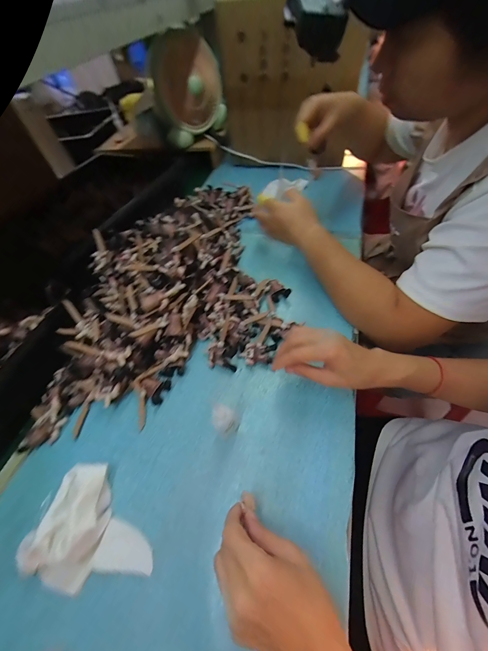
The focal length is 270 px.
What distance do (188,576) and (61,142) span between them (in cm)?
113.0

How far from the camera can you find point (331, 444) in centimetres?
33.8

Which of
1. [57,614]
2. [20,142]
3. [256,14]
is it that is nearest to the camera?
[57,614]

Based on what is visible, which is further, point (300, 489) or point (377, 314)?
point (377, 314)

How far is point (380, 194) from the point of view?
3.788 feet

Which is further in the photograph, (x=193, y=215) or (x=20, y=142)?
(x=20, y=142)

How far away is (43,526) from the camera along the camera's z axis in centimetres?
27.9

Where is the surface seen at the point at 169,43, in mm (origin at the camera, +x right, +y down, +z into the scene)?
(-169, -635, 598)

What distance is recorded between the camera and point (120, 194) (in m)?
0.684

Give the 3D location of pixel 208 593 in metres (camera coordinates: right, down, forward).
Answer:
(-0.036, 0.269, 0.266)

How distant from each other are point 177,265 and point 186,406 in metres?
0.223

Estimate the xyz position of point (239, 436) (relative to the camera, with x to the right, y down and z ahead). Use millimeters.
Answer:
(-6, 147, 351)

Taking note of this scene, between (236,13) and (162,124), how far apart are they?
30.2cm

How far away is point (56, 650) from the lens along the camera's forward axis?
0.247 metres

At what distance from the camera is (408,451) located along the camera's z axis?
416 millimetres

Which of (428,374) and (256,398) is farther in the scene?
(256,398)

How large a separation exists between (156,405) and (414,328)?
379mm

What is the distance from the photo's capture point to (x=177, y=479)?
12.80 inches

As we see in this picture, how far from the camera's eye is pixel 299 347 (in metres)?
0.310

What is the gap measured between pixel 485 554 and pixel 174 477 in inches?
12.15

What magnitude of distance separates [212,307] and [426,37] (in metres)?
0.373

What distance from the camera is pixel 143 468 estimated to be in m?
0.334

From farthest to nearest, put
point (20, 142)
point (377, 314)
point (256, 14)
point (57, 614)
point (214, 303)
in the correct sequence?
1. point (20, 142)
2. point (256, 14)
3. point (214, 303)
4. point (377, 314)
5. point (57, 614)
